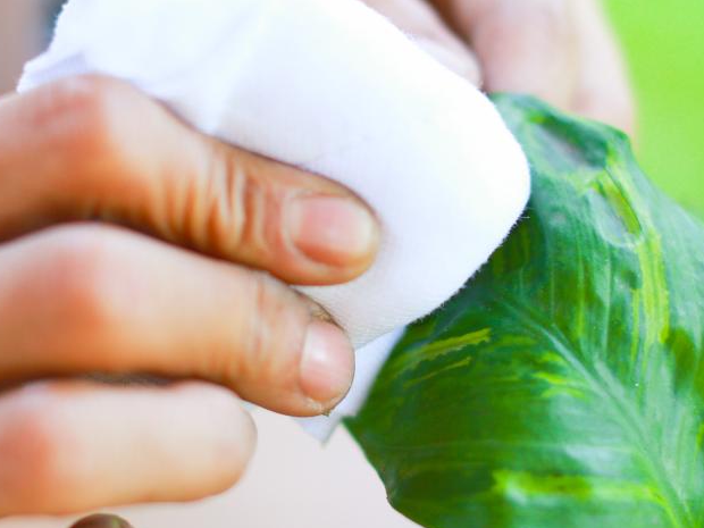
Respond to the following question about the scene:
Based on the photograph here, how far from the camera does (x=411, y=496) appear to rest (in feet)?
1.07

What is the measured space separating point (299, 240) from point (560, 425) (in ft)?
0.26

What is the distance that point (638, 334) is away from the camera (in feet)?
1.06

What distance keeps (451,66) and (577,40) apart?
0.37ft

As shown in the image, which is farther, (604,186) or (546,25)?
(546,25)

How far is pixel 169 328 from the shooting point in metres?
0.28

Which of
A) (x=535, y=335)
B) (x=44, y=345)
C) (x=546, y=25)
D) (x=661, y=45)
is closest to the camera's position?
(x=44, y=345)

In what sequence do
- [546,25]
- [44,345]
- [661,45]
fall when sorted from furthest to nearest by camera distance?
[661,45] → [546,25] → [44,345]

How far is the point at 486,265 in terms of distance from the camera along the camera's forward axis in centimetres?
33

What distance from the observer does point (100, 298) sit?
0.26m

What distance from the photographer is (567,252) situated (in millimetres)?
324

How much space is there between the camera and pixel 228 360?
30 cm

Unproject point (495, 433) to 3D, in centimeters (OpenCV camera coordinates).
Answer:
(3, 4, 31)

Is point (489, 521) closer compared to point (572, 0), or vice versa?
point (489, 521)

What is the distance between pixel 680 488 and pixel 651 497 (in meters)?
0.01

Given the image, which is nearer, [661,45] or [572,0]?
[572,0]

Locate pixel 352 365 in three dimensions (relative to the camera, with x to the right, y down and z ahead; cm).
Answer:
(0, 2, 32)

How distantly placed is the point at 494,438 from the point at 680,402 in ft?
0.16

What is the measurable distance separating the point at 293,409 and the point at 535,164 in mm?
90

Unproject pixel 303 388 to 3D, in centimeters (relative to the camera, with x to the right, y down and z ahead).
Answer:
(-1, 3, 31)

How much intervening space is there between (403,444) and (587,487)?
5 centimetres

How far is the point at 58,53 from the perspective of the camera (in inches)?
11.9

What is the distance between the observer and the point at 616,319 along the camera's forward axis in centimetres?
32
